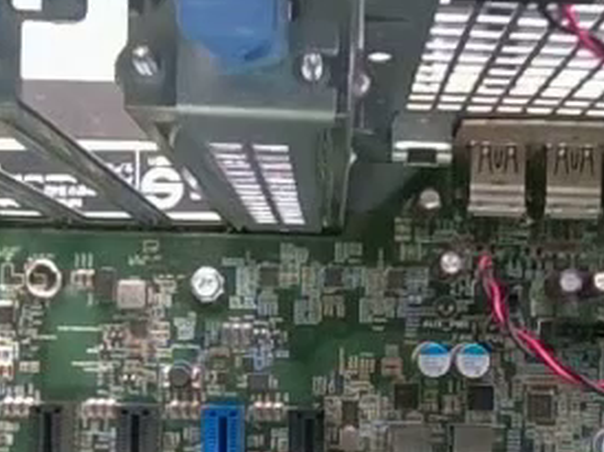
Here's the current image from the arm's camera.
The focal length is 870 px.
1. How far apart, point to point, are the spot at pixel column 261, row 325 and the spot at pixel column 433, row 380, in meters? Roughly is fine. Digits only.
0.05
2. How far apart, point to point, are the spot at pixel column 111, row 166 and the spot at pixel column 453, row 126, in meters? Roughly is fine. Digits only.
0.07
3. How far apart, point to point, are the spot at pixel column 444, row 109 and the spot at pixel column 530, row 120, in meters? Roughly is fine. Digits only.
0.02
4. What distance is the spot at pixel column 111, row 166 from the camera at, in meters? Roughly is fine. Digits only.
0.16
5. Need depth of the spot at pixel column 261, row 325 from the camera. Answer in meters. Roughly is fine. Digits only.
0.22
6. the depth at the spot at pixel column 530, row 120, in meters? Roughly is fine. Digits only.
0.19
7. Seen from the camera, which is farther off, the spot at pixel column 433, row 380 or the spot at pixel column 157, row 137?
spot at pixel column 433, row 380
8. In this picture, how far from the camera is the spot at pixel column 444, row 109, in meters? Roughly is fine. Digits only.
0.18
